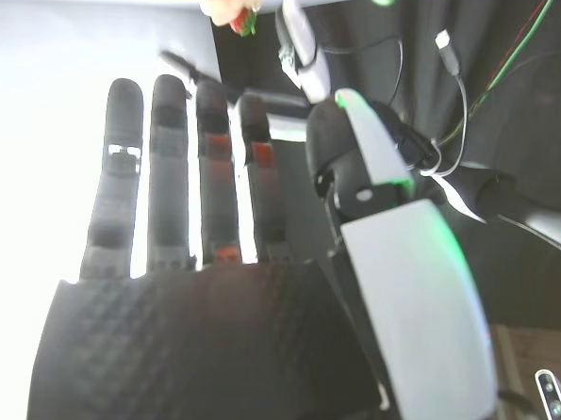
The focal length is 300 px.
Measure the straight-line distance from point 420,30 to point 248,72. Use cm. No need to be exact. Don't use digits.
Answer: Forty-eight centimetres
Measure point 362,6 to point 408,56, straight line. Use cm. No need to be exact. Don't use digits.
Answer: Eighteen centimetres
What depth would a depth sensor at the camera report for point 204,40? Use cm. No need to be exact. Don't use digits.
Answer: Seventy-eight centimetres
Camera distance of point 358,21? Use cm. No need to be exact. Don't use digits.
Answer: Eighty-three centimetres
